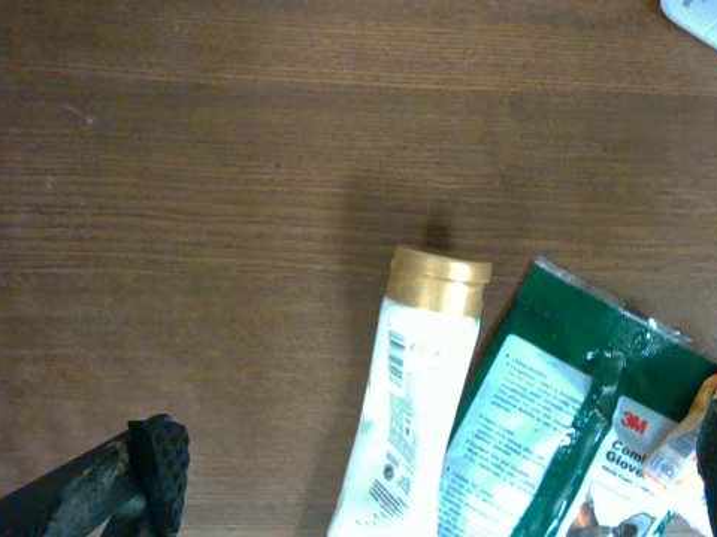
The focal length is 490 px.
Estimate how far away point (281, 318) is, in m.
0.267
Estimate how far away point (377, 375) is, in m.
0.229
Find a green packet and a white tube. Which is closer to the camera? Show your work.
Green packet: pixel (592, 375), depth ≈ 26.2 cm
White tube: pixel (424, 340), depth ≈ 21.7 cm
Depths: 21.7 < 26.2
Answer: white tube
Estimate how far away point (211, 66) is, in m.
0.263
